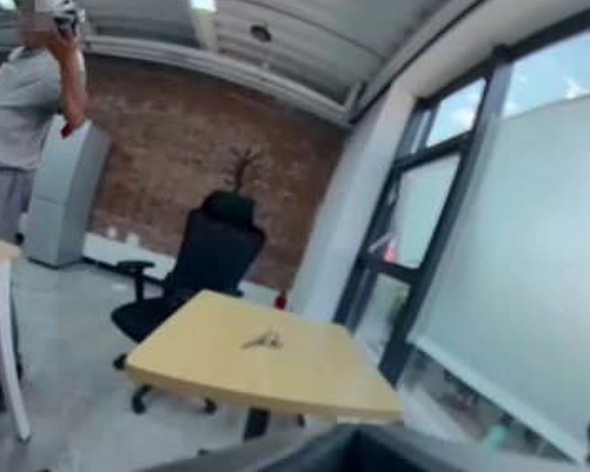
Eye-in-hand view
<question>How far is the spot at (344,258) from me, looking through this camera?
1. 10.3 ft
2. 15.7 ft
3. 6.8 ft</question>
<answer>3.</answer>
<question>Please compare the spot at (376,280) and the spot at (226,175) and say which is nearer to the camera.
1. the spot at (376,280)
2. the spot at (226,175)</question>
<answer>1.</answer>
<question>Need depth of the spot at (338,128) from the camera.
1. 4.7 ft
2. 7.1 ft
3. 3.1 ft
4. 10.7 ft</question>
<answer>4.</answer>
